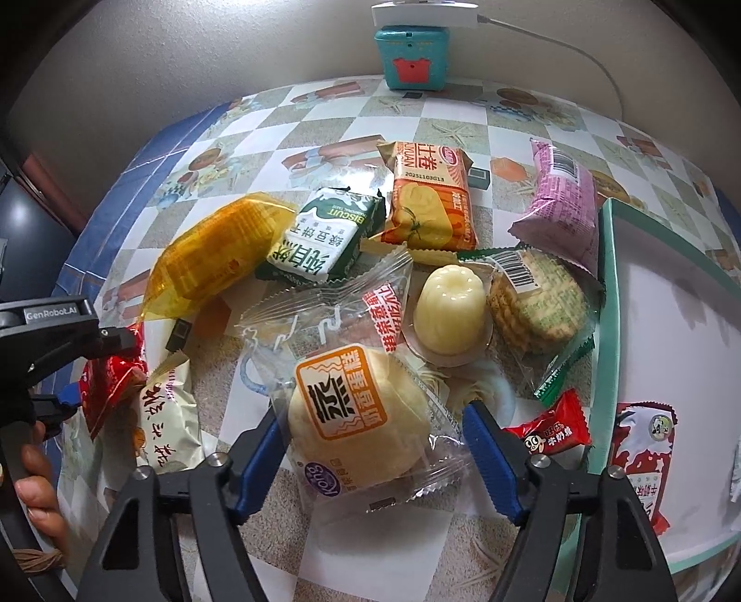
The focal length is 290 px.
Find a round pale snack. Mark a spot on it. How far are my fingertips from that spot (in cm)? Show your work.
Where the fingertips would meet: at (377, 405), depth ≈ 12.9 cm
Round pale snack: at (451, 306), depth ≈ 11.3 cm
Ahead = object depth - fingertip depth = 11.3 - 12.9 = -1.6 cm
Right of the fingertips ≈ 3.0 cm
Down from the fingertips ≈ -4.5 cm
Straight-line distance = sqrt(ahead^2 + right^2 + down^2) = sqrt((-1.6)^2 + 3.0^2 + (-4.5)^2) = 5.6 cm
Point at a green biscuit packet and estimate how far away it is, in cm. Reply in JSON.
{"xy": [320, 249], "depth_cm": 14.3}
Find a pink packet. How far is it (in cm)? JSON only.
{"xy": [559, 222], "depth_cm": 12.1}
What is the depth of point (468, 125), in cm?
21.0
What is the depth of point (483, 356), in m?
0.135
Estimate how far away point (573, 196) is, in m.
0.120
